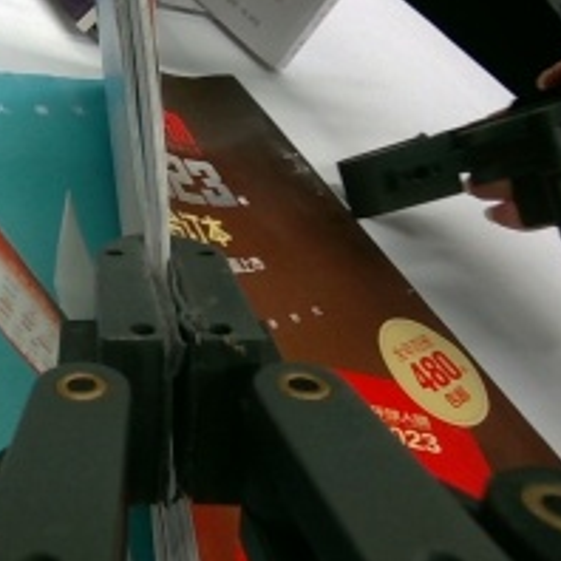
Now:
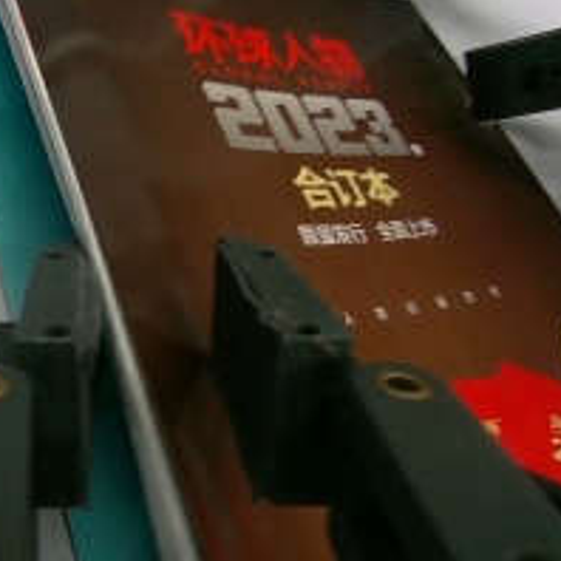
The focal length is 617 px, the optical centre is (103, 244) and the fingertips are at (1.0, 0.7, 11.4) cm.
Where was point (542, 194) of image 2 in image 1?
[355, 225]
